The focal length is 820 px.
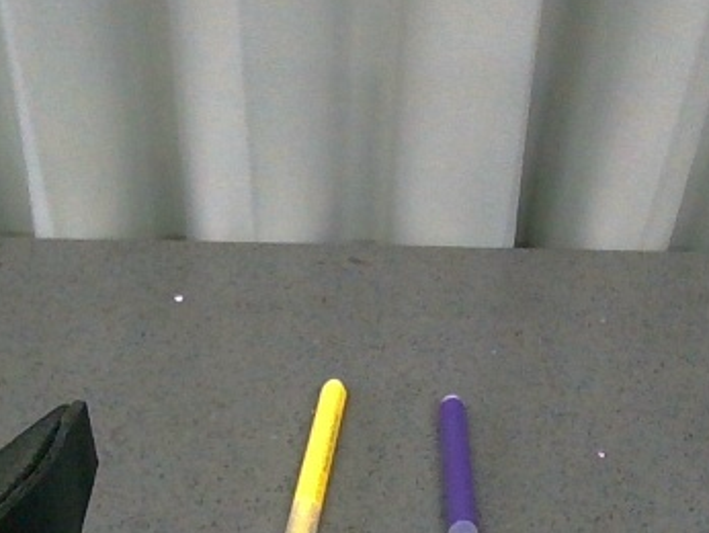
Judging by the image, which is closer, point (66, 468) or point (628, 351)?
point (66, 468)

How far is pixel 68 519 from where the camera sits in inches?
3.62

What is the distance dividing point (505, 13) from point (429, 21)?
2.05 inches

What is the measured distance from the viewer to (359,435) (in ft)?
1.576

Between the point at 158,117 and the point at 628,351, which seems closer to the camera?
the point at 628,351

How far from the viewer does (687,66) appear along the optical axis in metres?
0.589

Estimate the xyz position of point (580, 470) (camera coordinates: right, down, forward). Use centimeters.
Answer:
(12.8, 11.6, 46.4)

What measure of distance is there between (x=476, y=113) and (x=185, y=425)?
30.4cm

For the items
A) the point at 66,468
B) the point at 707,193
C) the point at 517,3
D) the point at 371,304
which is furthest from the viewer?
the point at 707,193

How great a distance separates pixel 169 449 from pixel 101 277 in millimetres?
197

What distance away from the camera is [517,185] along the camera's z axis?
0.635m

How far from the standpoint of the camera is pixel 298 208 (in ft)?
2.137

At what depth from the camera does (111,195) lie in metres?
0.651

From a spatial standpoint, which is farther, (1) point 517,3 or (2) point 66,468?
(1) point 517,3

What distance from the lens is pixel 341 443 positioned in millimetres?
473

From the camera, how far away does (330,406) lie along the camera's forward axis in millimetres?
484

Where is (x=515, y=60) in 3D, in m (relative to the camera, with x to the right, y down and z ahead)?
(0.113, -0.144, 0.574)

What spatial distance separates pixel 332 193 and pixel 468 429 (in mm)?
241

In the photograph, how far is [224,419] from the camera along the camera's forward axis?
1.601ft

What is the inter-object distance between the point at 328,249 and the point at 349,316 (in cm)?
9.6

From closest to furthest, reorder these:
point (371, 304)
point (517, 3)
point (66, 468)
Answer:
point (66, 468) → point (517, 3) → point (371, 304)

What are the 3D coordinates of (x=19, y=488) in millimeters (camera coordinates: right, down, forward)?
(-33, 22, 80)

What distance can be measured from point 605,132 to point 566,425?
0.252 meters
